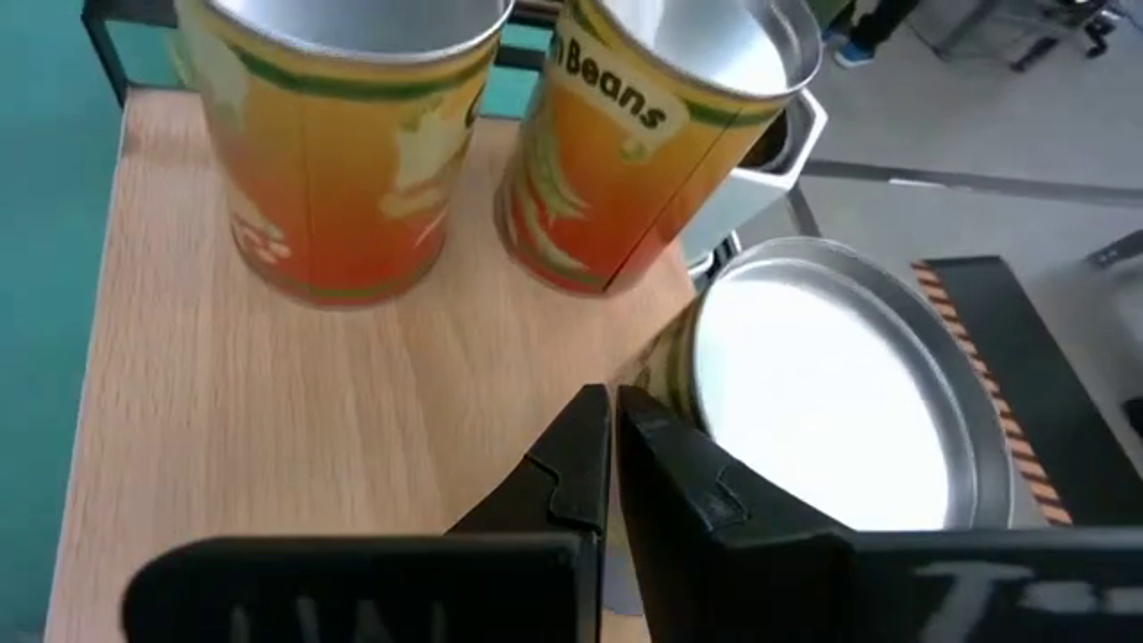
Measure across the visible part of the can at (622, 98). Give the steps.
Actual span: about 5.9 cm
Opposite edges: (552, 38), (719, 181)
Span in the image = sqrt((719 - 552)^2 + (181 - 38)^2) = 220 px
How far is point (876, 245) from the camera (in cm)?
184.0
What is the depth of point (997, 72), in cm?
269.4
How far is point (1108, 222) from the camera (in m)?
2.377
